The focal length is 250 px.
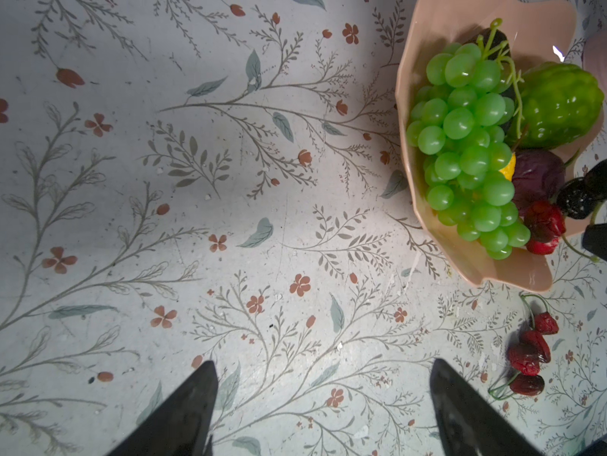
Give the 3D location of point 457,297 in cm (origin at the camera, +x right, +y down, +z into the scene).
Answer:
(16.4, 6.9, 25.9)

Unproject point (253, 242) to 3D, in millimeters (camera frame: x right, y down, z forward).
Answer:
(-36, 10, 190)

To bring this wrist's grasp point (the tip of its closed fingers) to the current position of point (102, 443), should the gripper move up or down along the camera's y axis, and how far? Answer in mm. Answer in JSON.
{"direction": "down", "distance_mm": 69}

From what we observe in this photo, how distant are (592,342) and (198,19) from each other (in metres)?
0.607

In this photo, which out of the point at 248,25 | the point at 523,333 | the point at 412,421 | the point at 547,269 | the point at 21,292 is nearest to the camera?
the point at 21,292

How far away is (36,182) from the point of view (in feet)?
0.497

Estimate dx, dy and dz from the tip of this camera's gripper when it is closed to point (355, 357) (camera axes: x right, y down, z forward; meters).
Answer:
(0.039, 0.053, 0.125)

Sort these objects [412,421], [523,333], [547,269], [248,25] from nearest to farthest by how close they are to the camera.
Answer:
[248,25]
[547,269]
[412,421]
[523,333]

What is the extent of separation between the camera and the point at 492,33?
17.2 cm

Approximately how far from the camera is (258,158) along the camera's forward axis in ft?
0.625

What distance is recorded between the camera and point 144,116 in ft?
0.549

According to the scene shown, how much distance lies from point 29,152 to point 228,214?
10.6cm

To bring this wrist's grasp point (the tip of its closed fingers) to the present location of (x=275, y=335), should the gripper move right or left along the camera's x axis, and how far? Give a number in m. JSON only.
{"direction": "left", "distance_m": 0.027}

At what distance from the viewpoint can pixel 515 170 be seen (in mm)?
216

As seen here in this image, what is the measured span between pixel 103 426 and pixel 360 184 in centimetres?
23.1

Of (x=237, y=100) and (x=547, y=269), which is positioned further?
(x=547, y=269)

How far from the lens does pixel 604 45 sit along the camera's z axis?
31.8 cm

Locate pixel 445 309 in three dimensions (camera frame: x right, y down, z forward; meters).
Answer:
(0.147, 0.079, 0.254)

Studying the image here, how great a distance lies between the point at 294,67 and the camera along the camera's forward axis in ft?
0.651

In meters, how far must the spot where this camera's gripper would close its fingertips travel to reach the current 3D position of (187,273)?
0.119

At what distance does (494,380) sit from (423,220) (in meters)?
0.240

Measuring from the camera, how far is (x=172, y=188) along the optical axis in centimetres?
17.3

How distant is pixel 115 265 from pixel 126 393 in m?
0.074

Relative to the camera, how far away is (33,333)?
0.498ft

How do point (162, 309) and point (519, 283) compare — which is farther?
point (519, 283)

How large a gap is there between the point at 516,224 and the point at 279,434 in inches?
9.33
